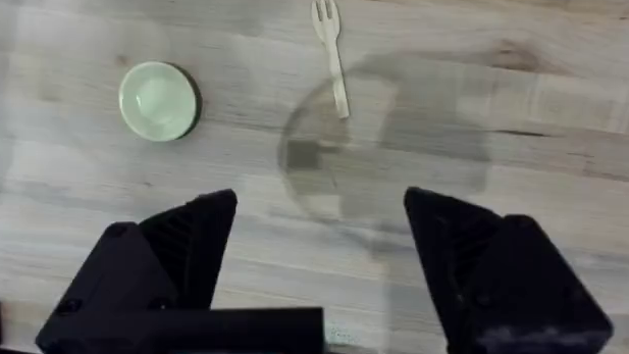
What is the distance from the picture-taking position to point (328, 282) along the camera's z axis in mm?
416

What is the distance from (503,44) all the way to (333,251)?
0.266 metres

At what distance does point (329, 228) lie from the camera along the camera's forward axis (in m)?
0.402

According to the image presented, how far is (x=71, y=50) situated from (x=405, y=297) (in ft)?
1.437

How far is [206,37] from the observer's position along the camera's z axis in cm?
36.8

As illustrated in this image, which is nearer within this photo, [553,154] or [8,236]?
[553,154]

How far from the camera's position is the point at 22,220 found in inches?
16.98

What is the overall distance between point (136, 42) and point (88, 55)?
0.054 metres

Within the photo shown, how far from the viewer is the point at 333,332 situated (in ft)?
1.412

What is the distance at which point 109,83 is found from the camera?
38.6 cm

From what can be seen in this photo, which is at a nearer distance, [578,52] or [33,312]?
[578,52]

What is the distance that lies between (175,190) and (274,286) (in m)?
0.153

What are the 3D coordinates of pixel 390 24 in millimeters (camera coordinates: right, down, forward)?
(73, -145, 351)

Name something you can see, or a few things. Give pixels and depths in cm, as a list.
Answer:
- fork [331, 52]: 35.7 cm
- pale yellow plate [158, 100]: 38.1 cm

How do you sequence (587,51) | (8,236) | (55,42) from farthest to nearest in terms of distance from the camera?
(8,236) → (55,42) → (587,51)

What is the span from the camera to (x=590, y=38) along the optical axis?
13.39 inches

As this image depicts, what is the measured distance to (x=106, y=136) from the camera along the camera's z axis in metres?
0.399

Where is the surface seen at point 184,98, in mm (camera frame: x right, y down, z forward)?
(-131, -79, 375)
